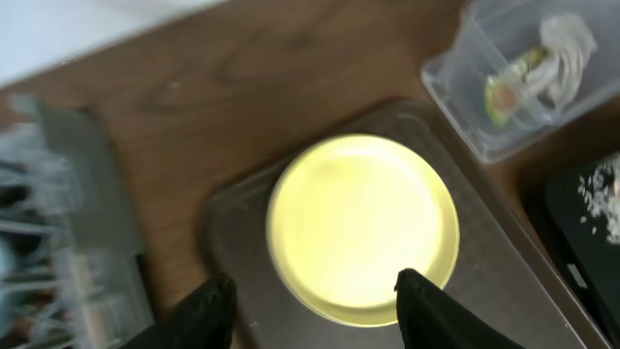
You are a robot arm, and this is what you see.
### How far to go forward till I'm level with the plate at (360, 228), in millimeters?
Approx. 196 mm

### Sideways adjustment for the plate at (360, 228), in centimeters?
5.0 cm to the right

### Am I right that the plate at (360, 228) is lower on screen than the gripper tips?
No

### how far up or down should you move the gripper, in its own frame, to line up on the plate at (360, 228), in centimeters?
11.9 cm down

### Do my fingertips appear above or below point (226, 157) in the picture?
Below

